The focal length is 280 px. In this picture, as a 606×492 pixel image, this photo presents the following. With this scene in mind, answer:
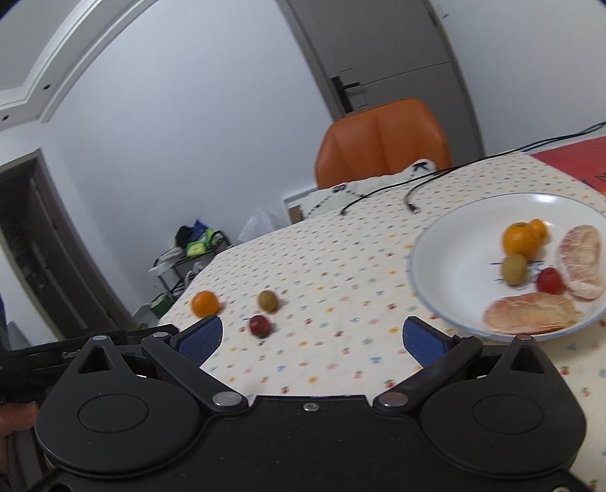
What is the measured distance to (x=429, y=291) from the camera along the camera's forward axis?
0.210 m

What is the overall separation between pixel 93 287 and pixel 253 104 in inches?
89.31

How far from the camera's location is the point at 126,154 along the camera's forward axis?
1.766 metres

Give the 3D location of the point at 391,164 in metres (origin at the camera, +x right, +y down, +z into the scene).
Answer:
(0.266, -0.289, 0.897)

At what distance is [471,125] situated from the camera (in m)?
1.445

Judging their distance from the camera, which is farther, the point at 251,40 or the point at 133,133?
the point at 133,133

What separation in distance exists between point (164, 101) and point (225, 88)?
1.570 ft

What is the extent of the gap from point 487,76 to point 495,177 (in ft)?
3.837

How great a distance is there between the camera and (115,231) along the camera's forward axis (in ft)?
6.897

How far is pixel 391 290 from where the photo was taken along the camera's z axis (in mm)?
278

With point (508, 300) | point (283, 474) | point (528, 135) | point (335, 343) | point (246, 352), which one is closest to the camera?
point (283, 474)

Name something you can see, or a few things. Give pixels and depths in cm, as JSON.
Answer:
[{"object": "plate", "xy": [428, 265], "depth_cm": 24.3}]

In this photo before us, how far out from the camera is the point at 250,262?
503 mm

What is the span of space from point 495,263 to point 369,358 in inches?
5.93

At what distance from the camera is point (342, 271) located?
1.156 feet

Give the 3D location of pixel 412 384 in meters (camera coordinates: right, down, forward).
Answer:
(0.025, 0.034, 0.062)

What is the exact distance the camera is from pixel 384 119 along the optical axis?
0.856 meters

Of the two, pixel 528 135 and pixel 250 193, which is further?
pixel 250 193
